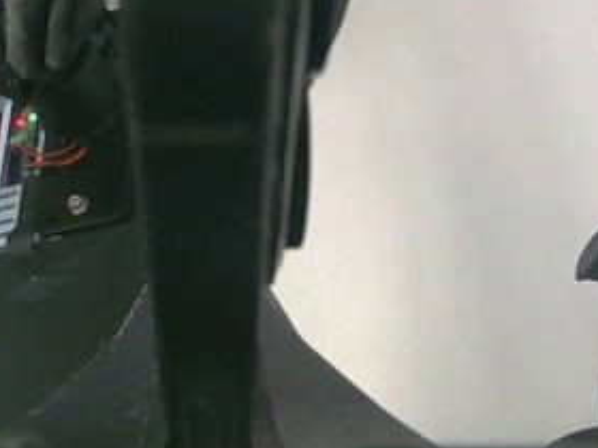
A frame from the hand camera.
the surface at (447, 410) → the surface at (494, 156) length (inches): 6
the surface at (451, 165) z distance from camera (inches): 20
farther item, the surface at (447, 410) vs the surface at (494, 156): surface at (494, 156)
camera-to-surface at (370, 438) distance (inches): 3
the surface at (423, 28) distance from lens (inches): 22
